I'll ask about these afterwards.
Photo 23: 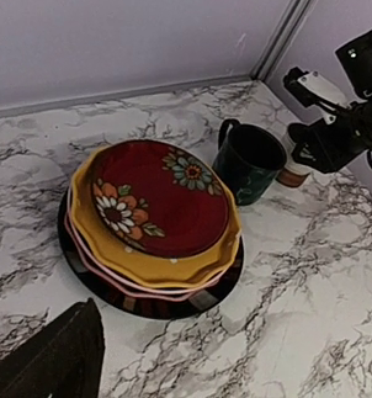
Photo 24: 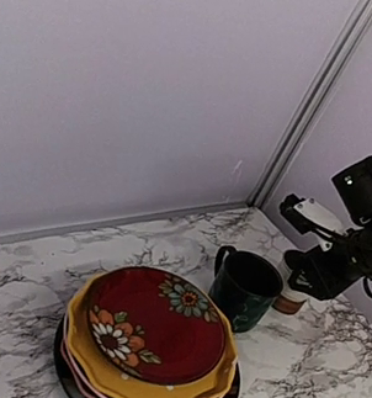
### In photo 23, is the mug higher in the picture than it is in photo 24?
yes

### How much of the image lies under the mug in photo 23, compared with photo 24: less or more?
more

